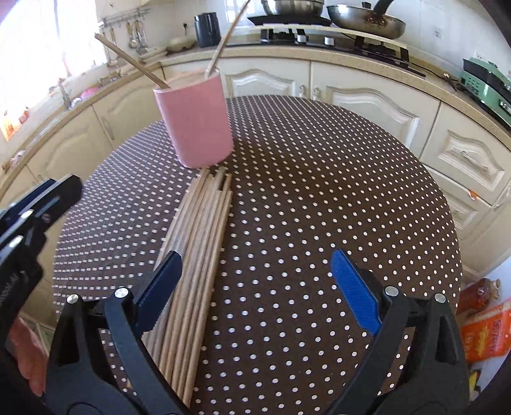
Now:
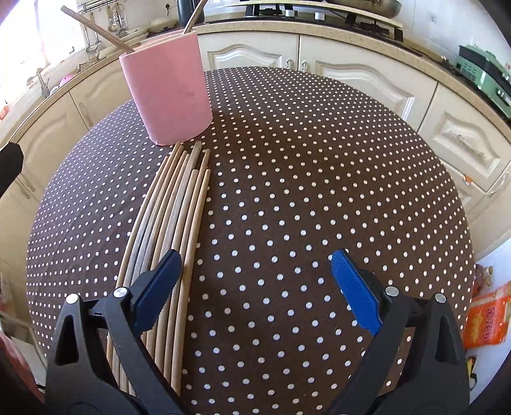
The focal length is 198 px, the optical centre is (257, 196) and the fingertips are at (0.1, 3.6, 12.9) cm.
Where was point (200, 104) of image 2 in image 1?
[224, 135]
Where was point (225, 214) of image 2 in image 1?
[244, 226]
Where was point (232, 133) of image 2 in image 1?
[249, 160]
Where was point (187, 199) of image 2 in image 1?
[212, 214]
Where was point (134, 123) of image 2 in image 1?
[163, 145]
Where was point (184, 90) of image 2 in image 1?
[210, 124]
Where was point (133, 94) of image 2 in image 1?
[168, 124]
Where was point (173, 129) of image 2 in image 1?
[201, 156]
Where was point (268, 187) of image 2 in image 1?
[278, 206]
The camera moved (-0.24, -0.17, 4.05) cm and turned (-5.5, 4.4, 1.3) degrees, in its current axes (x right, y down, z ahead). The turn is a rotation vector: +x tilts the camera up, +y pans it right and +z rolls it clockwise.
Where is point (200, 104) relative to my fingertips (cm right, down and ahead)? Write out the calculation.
In image 1: (224, 135)
Lens distortion: too large to triangulate
Depth ~ 18.4 cm
Right of the camera ~ -5.9 cm
Down from the camera ~ -9.5 cm
Offset = (right, down, depth) - fingertips = (-5.9, -9.5, 18.4) - (0.1, 3.6, 12.9) = (-6.0, -13.1, 5.5) cm
Between the fingers? no
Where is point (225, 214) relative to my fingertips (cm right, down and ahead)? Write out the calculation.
In image 1: (244, 226)
Lens distortion: small
Corrected for the turn = (244, 226) rotated by (5.5, -4.4, -1.3) degrees = (229, 207)
Shift in y = 207 - 214 = -7 px, too small to triangulate
Depth ~ 14.2 cm
Right of the camera = (x - centre x) * depth / focal length = (225 - 257) * 14.2 / 198 = -2.3 cm
Down from the camera = (y - centre y) * depth / focal length = (214 - 196) * 14.2 / 198 = 1.3 cm
Offset = (right, down, depth) - fingertips = (-2.3, 1.3, 14.2) - (0.1, 3.6, 12.9) = (-2.4, -2.3, 1.3) cm
Between the fingers? no
